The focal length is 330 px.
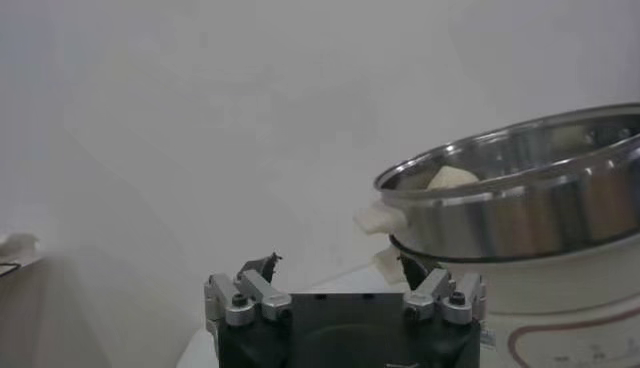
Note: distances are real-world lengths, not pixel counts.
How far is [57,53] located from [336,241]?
1.968ft

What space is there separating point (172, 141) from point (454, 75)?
0.557 metres

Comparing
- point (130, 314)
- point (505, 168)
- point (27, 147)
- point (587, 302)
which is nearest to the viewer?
point (587, 302)

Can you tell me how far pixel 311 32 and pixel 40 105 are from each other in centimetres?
49.2

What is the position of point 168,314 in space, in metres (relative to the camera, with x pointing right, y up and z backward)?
(-0.305, -0.257, -0.651)

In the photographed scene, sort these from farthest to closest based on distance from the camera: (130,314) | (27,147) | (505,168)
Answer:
(130,314) > (27,147) > (505,168)

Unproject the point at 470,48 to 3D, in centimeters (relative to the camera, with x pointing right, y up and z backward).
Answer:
(29.4, 27.0, -64.6)

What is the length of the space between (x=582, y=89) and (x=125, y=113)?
2.991 ft

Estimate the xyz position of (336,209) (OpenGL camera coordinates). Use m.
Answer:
(0.030, -0.048, -0.659)

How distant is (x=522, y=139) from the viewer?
1.494 ft

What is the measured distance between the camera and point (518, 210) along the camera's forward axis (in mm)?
256

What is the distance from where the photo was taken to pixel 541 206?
0.820ft

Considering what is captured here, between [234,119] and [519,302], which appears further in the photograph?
[234,119]

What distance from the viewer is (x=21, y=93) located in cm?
55.9

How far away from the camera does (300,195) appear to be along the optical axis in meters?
0.645

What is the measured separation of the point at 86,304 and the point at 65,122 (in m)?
0.345

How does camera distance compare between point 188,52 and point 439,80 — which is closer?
point 188,52

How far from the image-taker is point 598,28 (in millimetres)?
669

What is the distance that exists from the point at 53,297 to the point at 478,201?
0.758m

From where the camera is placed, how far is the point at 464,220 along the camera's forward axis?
280mm

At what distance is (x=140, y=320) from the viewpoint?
0.647 m

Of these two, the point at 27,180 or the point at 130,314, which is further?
the point at 130,314

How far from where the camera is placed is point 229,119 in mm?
607
